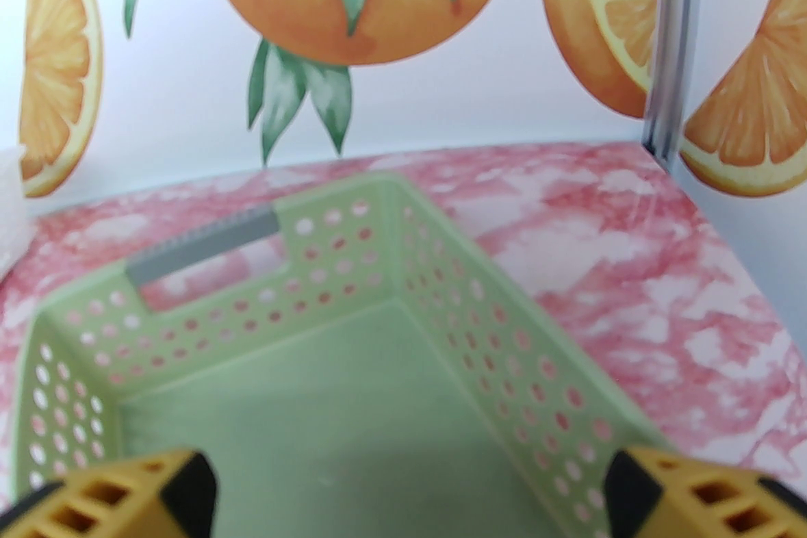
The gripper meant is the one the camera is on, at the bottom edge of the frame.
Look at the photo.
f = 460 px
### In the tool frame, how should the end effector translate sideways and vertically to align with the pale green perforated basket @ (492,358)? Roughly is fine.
It's 3 cm to the right and 3 cm down.

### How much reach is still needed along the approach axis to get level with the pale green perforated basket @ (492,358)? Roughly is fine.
About 9 cm.

